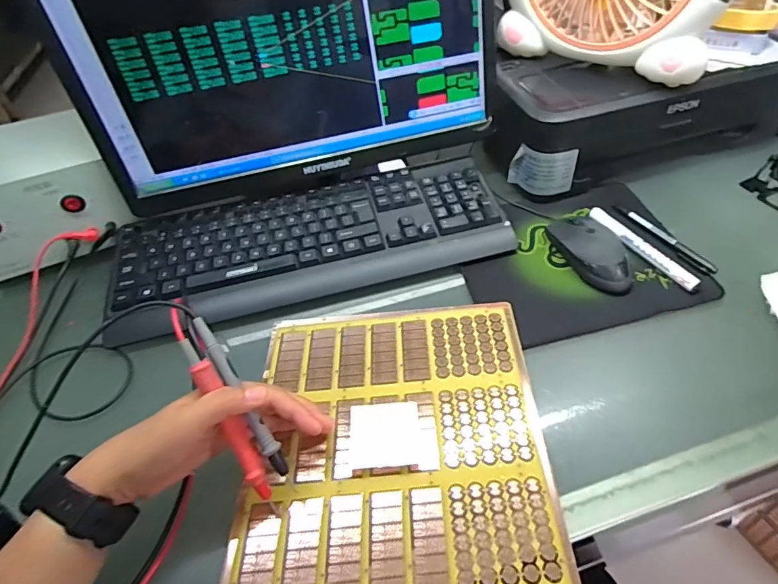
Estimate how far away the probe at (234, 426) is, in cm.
34.1
